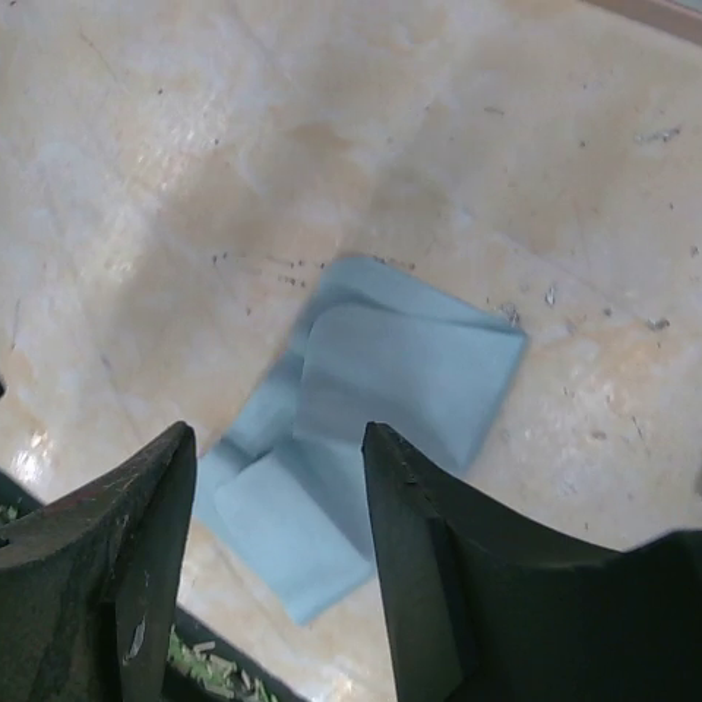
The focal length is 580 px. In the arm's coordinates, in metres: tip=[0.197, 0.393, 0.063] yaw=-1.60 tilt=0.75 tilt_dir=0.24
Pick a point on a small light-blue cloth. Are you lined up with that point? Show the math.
Small light-blue cloth: at (389, 350)
Where the gripper would land, going straight down: (319, 393)
Gap right in the picture ~ 0.024 m
Gap up in the picture ~ 0.016 m
Picture right, in the arm's axes = (cos(yaw), sin(yaw)) = (cos(-1.60), sin(-1.60)) = (-0.029, -1.000)
Picture up, in the arm's axes = (-sin(yaw), cos(yaw)) = (1.000, -0.029)
Move = gap right * picture right + gap up * picture up = 0.024 * (-0.029, -1.000) + 0.016 * (1.000, -0.029) = (0.015, -0.024) m
Goal = tip + move = (0.197, 0.393) + (0.015, -0.024) = (0.212, 0.369) m
Length of the move = sqrt(0.015**2 + (-0.024)**2) = 0.028 m
Lined up (within 0.02 m)? 0.028 >= 0.02, so no
